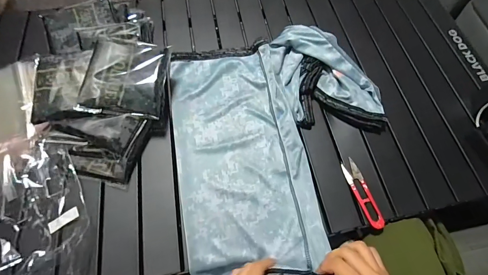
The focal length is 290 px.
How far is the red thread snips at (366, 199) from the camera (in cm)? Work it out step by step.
Edge pixels: (348, 157), (383, 228)
True size ≈ 13.4 cm
Apparent size = √((383 − 348)² + (228 − 157)²) = 79 px
Depth = focal length × true size ÷ apparent size = 290 × 13.4 ÷ 79 = 49.2 cm
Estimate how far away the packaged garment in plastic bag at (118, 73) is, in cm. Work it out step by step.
Edge pixels: (80, 88), (164, 102)
True size ≈ 15.0 cm
Apparent size = √((164 − 80)² + (102 − 88)²) = 85 px
Depth = focal length × true size ÷ apparent size = 290 × 15.0 ÷ 85 = 51.2 cm
